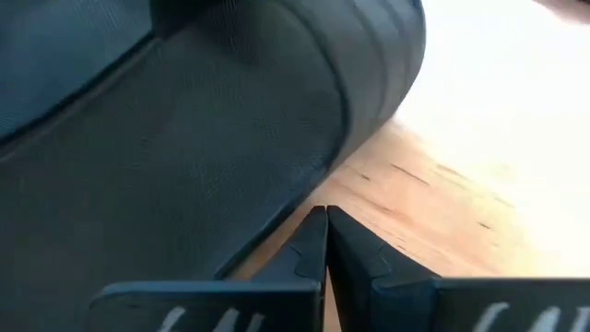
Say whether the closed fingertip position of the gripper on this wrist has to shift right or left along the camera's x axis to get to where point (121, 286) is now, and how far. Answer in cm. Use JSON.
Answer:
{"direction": "left", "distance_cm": 3.2}

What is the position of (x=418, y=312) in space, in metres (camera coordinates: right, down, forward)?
(0.016, 0.020, 0.041)

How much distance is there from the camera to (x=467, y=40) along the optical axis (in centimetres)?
19.1

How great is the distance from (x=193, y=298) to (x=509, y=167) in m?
0.164

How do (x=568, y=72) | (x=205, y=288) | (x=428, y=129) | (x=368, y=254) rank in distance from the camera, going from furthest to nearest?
(x=568, y=72)
(x=428, y=129)
(x=368, y=254)
(x=205, y=288)

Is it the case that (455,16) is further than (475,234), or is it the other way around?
(455,16)

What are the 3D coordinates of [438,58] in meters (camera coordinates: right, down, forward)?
(0.082, -0.066, 0.180)

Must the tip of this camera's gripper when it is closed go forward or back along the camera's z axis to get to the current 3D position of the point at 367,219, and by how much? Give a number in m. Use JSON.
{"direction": "forward", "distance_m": 0.021}

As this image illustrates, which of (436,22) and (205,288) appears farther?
(436,22)

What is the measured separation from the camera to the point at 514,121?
0.537 ft

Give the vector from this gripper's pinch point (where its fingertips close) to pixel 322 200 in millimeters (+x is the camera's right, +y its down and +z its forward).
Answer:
(-2, -4, 22)

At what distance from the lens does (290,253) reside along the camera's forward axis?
0.069 metres

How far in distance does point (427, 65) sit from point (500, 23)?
0.252ft

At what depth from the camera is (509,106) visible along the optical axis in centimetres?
16.8

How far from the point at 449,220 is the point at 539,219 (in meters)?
0.045

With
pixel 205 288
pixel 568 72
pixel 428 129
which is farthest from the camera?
pixel 568 72

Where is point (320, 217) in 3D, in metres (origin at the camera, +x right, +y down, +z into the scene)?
(0.006, 0.015, 0.093)

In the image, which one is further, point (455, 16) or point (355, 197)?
point (455, 16)

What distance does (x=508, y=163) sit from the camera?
0.150m

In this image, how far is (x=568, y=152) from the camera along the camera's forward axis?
15.8 centimetres

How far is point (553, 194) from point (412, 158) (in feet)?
0.233

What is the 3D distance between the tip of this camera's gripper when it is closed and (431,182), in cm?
6.1

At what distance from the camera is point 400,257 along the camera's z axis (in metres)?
0.068

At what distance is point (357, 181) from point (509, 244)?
0.236 ft

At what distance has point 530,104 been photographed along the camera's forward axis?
17.1 centimetres

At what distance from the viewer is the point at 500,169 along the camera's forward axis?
0.148 meters
